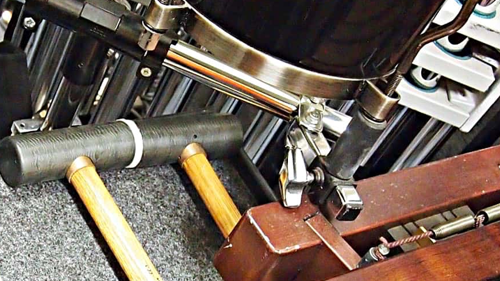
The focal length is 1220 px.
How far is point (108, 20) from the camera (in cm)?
97.1
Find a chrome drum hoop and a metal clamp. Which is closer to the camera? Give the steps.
Chrome drum hoop: pixel (266, 63), depth: about 83.6 cm
Metal clamp: pixel (304, 151), depth: about 95.6 cm
Compare the depths: 83.6 < 95.6
Closer to the camera: chrome drum hoop
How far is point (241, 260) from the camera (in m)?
0.974
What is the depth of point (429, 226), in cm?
101.7
